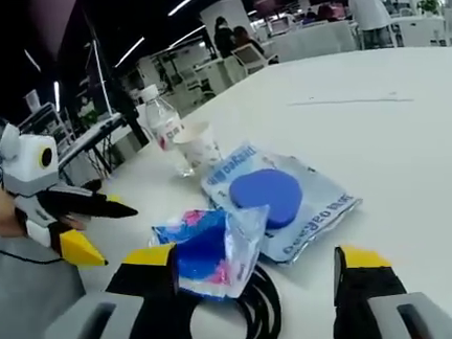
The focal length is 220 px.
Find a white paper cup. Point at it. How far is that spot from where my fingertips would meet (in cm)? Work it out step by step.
Where the fingertips would meet: pixel (272, 241), depth ≈ 12.8 cm
White paper cup: pixel (196, 142), depth ≈ 32.0 cm
Ahead = object depth − fingertip depth = 32.0 − 12.8 = 19.2 cm
Right of the fingertips ≈ -9.7 cm
Down from the fingertips ≈ -6.9 cm
Total distance = √(ahead² + right² + down²) = √(19.2² + (-9.7)² + (-6.9)²) = 22.6 cm
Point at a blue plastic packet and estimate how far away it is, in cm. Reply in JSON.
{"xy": [217, 242], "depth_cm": 18.0}
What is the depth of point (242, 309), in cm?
15.5
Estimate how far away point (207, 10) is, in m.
4.581
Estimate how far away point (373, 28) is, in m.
1.999
